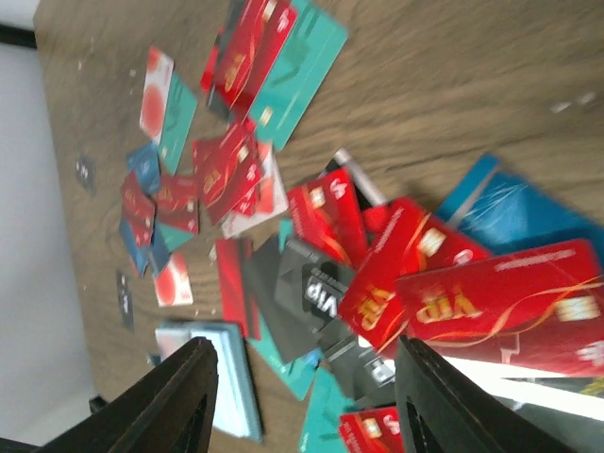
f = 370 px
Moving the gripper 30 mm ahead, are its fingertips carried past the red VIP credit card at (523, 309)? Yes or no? No
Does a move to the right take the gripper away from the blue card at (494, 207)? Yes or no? No
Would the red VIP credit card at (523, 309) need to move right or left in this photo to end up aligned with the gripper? left
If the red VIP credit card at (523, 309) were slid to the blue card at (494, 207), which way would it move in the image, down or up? up
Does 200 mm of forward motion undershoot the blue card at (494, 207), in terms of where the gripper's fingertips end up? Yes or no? No
